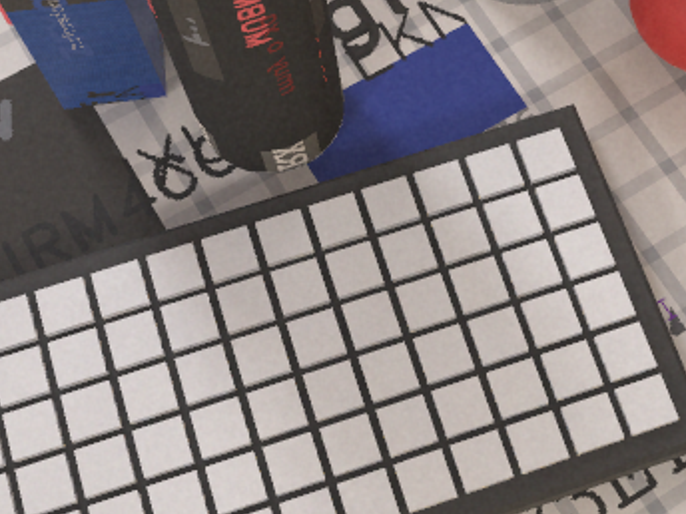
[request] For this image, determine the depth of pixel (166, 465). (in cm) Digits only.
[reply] 43.8
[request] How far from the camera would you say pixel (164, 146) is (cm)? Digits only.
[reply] 49.8
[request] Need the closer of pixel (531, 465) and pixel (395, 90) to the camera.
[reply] pixel (531, 465)
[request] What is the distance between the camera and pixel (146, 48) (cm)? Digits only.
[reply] 47.3
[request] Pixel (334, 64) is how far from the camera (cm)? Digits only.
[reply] 45.6
